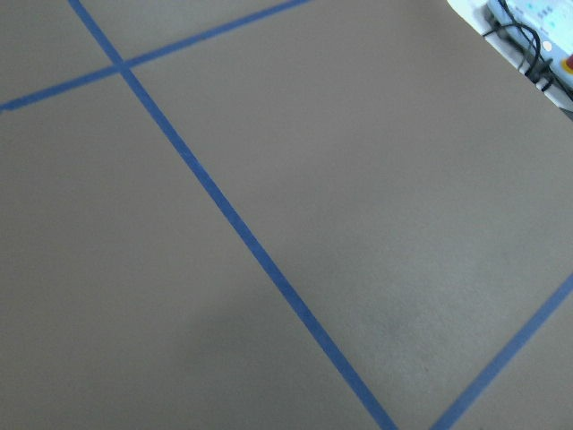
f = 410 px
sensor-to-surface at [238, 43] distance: 42.6 cm
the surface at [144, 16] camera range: 41.7 cm
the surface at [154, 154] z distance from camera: 34.8 cm
